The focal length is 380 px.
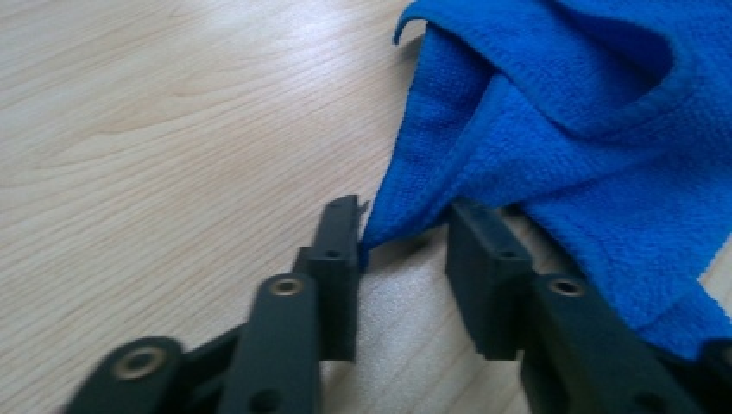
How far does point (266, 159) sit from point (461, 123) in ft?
0.220

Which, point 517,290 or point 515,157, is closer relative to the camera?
point 517,290

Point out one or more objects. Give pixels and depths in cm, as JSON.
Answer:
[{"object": "blue cloth", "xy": [553, 130], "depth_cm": 9.4}]

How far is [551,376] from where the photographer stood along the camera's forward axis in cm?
6.3

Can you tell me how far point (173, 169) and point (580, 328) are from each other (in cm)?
12.7

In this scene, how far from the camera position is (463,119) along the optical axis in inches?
4.40

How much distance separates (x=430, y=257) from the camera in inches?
4.22

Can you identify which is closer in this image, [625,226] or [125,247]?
[625,226]

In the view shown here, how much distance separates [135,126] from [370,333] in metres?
0.115

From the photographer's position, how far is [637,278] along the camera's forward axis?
86 millimetres

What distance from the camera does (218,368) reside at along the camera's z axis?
63mm

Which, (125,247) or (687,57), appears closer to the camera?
(687,57)

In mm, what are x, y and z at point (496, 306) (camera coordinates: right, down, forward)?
(26, 19, 72)

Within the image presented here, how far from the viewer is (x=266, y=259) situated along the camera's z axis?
0.112 metres

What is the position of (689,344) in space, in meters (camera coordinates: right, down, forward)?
(0.071, 0.030, 0.081)

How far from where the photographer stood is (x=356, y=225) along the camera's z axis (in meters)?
0.088

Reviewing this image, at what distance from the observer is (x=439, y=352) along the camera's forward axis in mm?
99
